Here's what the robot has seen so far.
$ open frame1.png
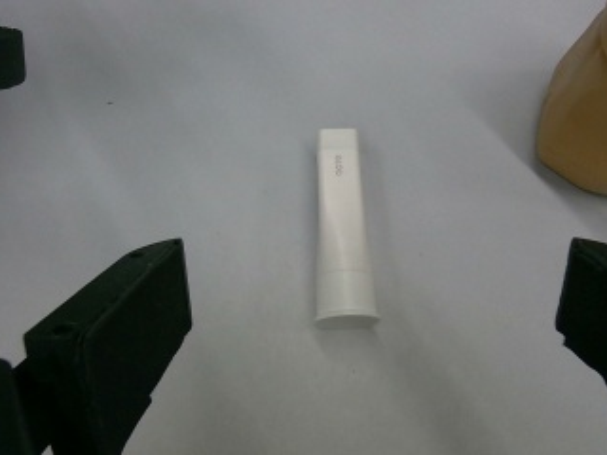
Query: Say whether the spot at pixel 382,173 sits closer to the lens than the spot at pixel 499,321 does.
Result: No.
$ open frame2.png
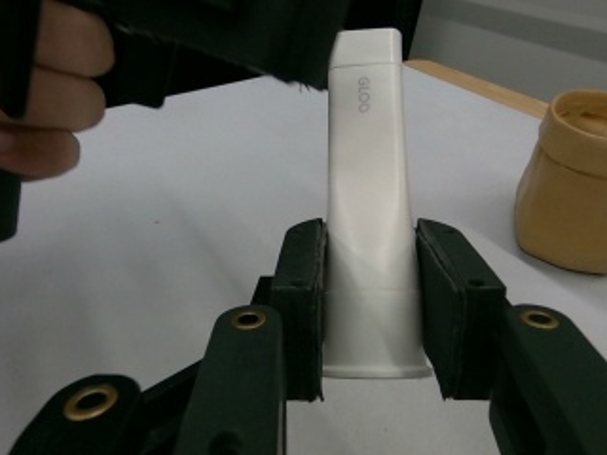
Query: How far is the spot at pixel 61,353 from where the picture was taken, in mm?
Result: 195 millimeters.
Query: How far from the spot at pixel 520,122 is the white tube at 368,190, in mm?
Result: 357 millimeters.
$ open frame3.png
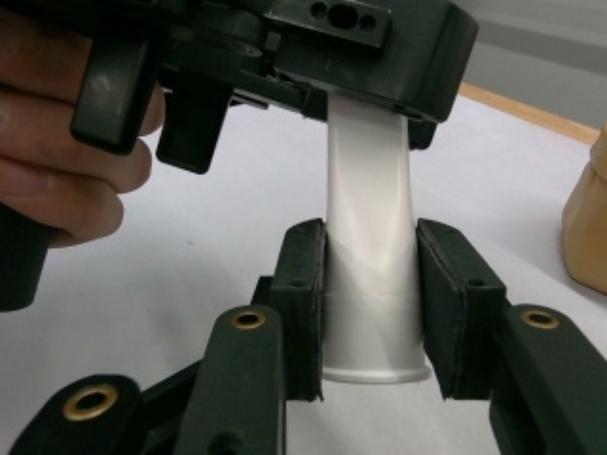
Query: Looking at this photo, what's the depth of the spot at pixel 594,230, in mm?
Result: 202 millimeters.
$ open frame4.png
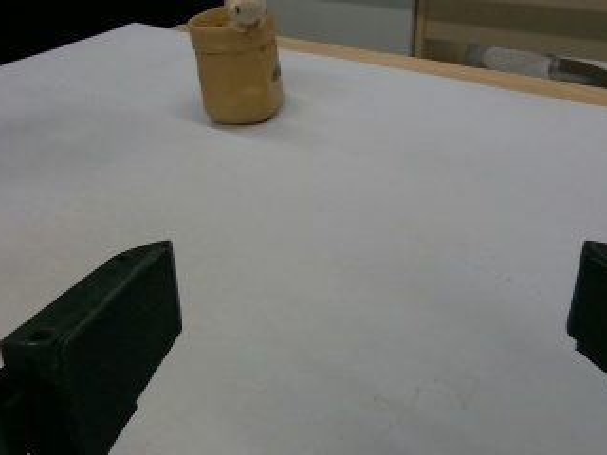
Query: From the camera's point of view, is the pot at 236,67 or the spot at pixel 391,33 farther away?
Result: The spot at pixel 391,33.
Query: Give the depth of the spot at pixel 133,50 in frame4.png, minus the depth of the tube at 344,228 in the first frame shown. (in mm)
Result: 377 millimeters.
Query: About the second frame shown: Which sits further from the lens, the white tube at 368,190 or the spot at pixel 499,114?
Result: The spot at pixel 499,114.
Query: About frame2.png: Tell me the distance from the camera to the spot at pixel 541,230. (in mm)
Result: 218 millimeters.
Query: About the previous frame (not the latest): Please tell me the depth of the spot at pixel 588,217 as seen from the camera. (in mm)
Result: 204 millimeters.
